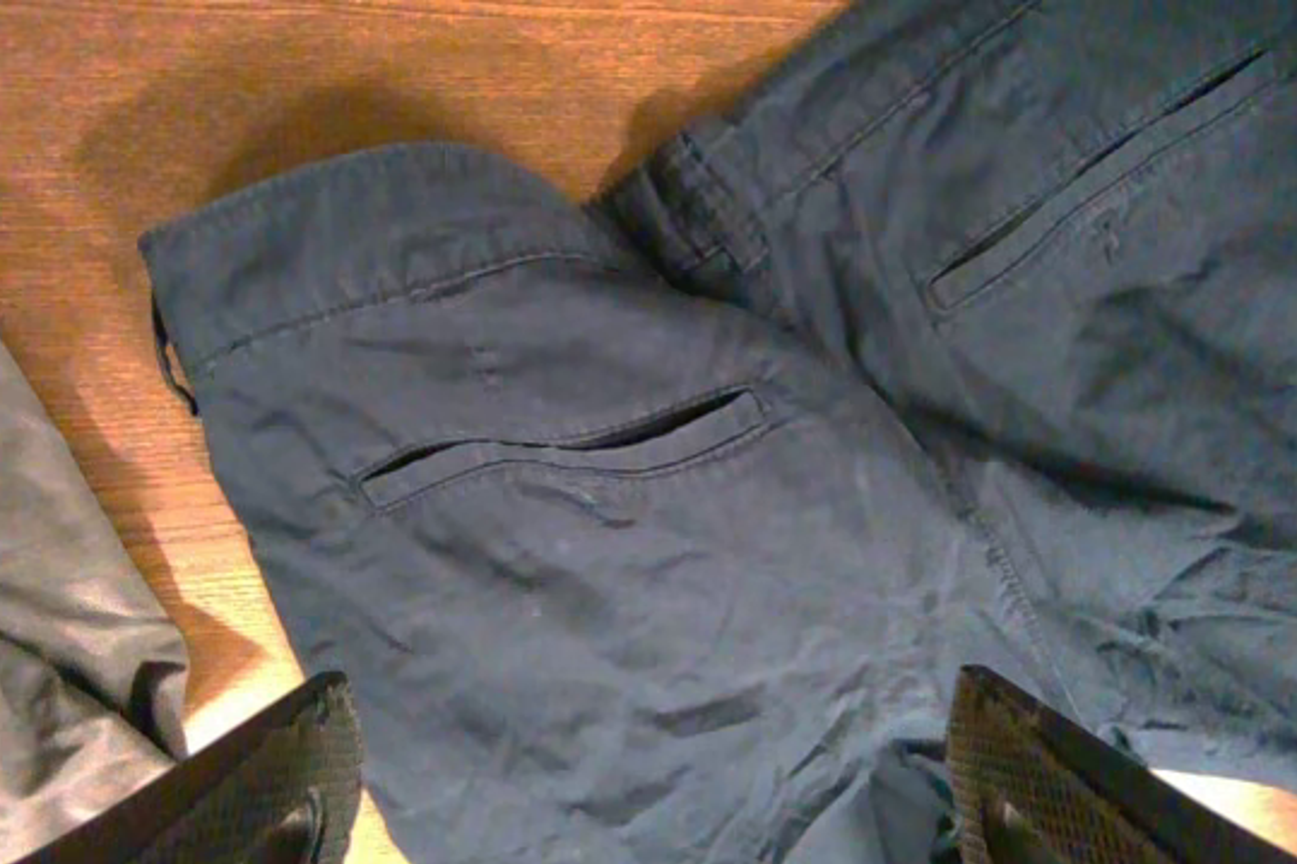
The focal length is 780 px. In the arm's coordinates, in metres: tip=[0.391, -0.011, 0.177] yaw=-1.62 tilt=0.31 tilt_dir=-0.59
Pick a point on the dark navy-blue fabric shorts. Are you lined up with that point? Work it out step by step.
Dark navy-blue fabric shorts: pixel (857, 412)
Spot straight below the gripper: (578, 458)
Gap right in the image ~ 0.083 m
Gap up in the image ~ 0.015 m
Image right, in the arm's axes = (cos(yaw), sin(yaw)) = (cos(-1.62), sin(-1.62)) = (-0.049, -0.999)
Image up, in the arm's axes = (-sin(yaw), cos(yaw)) = (0.999, -0.049)
Move = gap right * image right + gap up * image up = 0.083 * (-0.049, -0.999) + 0.015 * (0.999, -0.049) = (0.011, -0.084) m
Target = tip + move = (0.391, -0.011) + (0.011, -0.084) = (0.402, -0.095) m
Length of the move = sqrt(0.011**2 + (-0.084)**2) = 0.085 m
Lined up (within 0.02 m)? 0.085 >= 0.02, so no
